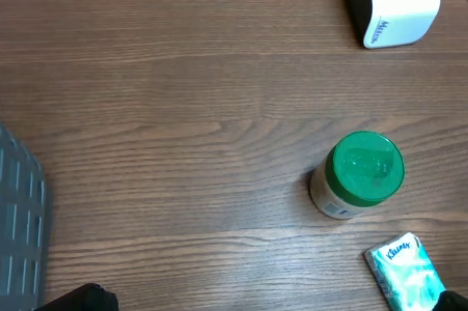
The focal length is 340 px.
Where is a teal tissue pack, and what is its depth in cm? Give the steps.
Pixel: (400, 261)
Opposite edges: (383, 290), (432, 265)
Size in pixels = √((432 - 383)² + (290 - 265)²) = 55 px
Actual size ≈ 5.4 cm
Distance from the camera = focal length × actual size / size in pixels = 340 × 5.4 / 55 = 33.4 cm
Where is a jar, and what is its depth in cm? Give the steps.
Pixel: (358, 175)
Opposite edges: (331, 151), (382, 201)
Size in pixels = √((382 - 331)² + (201 - 151)²) = 71 px
Actual size ≈ 6.0 cm
Distance from the camera = focal length × actual size / size in pixels = 340 × 6.0 / 71 = 28.7 cm
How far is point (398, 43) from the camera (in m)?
0.43
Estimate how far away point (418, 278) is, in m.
0.33
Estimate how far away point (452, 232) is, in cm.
37.5
